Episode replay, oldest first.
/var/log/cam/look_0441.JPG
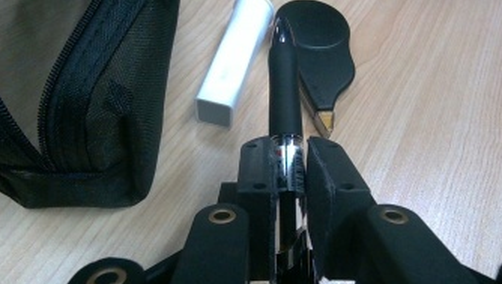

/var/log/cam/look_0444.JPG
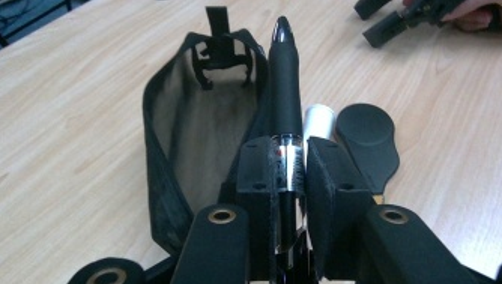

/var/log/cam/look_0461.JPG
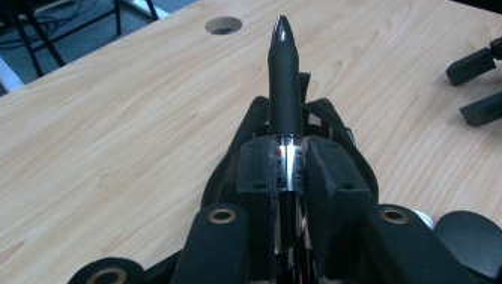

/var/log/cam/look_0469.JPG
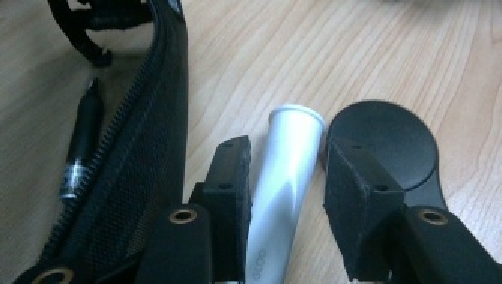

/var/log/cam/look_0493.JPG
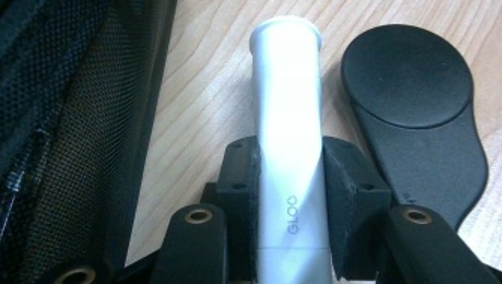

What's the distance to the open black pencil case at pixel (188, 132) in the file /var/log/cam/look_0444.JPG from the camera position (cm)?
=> 30.7
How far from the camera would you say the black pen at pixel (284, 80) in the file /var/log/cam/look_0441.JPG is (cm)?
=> 12.8
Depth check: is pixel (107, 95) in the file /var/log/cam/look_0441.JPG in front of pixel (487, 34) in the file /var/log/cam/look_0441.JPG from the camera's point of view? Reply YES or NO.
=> YES.
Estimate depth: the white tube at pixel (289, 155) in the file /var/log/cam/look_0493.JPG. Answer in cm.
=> 9.1
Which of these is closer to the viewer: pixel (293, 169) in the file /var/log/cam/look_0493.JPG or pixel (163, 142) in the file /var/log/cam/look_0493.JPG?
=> pixel (293, 169) in the file /var/log/cam/look_0493.JPG
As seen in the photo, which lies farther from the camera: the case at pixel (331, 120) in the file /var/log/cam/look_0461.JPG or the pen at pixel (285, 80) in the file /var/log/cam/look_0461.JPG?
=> case
